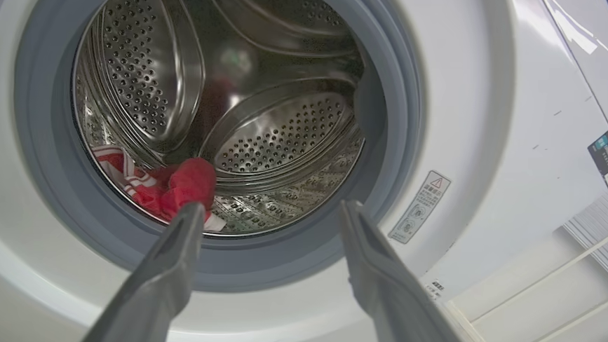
> Compare the depth of pixel (407,100) and pixel (191,66); which is closer to the camera?
Pixel (407,100) is nearer.
> Compare the depth of pixel (494,261) and pixel (493,177); which is closer to the camera?
Pixel (493,177) is nearer.
> Compare the depth of pixel (531,159) and pixel (485,42); which is closer to the camera?
Pixel (485,42) is nearer.
> How distant is pixel (493,177) from pixel (494,261) in centimeters? Roughly is fine.
About 11cm, straight-line.
> Estimate the distance that separates pixel (531,159) and pixel (118,259). Use centimeters. Roughly is fine.
Around 40cm, point to point.
> Measure the straight-line distance from pixel (407,100) to pixel (485,42). Use centimeters. Roughly is fine.
The distance is about 7cm.
> What is the distance between the camera and pixel (118,259) in centimeters? Roughly is fine.
Its depth is about 34cm.
